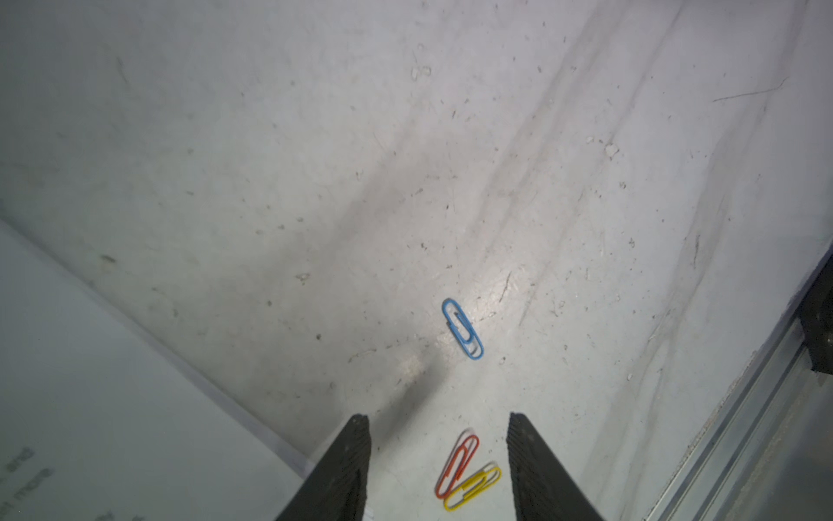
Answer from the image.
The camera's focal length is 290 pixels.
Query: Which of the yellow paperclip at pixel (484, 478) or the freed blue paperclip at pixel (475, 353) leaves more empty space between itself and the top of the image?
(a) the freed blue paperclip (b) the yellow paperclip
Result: b
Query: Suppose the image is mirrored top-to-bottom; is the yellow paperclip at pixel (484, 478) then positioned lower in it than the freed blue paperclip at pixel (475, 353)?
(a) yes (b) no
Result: b
